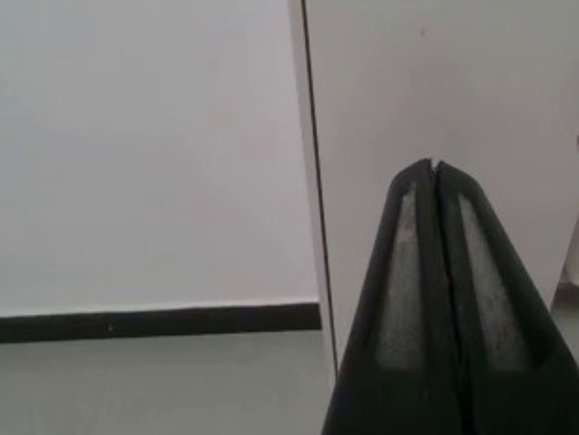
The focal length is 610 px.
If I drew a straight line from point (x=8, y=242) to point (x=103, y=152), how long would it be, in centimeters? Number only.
24.7
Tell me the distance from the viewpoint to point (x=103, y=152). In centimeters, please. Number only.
87.1
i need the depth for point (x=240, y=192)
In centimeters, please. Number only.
91.0
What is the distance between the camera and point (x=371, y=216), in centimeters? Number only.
54.3
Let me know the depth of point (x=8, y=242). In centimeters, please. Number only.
99.7
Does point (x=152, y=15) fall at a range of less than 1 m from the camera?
Yes.
